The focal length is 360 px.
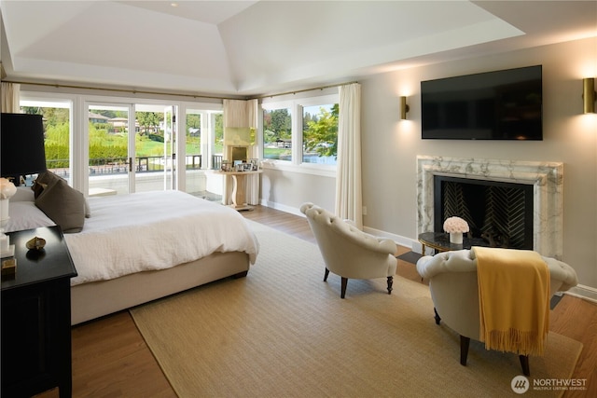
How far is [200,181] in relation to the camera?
7738 millimetres

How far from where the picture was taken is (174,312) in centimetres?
309

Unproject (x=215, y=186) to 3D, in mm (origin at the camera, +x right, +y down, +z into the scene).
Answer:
(-1831, -269, 8000)

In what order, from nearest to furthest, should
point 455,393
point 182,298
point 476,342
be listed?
point 455,393, point 476,342, point 182,298

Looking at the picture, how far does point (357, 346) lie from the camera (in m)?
2.60

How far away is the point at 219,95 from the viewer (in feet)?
24.8

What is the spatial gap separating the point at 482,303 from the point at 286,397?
1290 mm

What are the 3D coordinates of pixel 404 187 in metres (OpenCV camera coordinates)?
(1.46, -0.15, 4.98)

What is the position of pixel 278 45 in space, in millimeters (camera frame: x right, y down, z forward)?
(-304, -2334, 5469)

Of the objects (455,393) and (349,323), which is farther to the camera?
(349,323)

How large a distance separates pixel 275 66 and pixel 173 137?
100 inches

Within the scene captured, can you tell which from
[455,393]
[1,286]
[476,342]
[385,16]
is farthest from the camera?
[385,16]

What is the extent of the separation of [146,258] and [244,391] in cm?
148

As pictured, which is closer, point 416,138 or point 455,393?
point 455,393

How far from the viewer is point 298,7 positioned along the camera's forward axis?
15.0 feet

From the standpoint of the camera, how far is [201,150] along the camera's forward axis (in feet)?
25.2

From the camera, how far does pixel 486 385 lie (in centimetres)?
219

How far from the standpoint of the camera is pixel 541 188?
3.58m

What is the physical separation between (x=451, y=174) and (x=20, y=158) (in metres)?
4.15

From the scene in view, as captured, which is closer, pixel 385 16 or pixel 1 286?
pixel 1 286

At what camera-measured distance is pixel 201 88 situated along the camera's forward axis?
6.73 meters

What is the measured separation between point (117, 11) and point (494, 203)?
5417 millimetres

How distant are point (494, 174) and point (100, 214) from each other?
4113mm
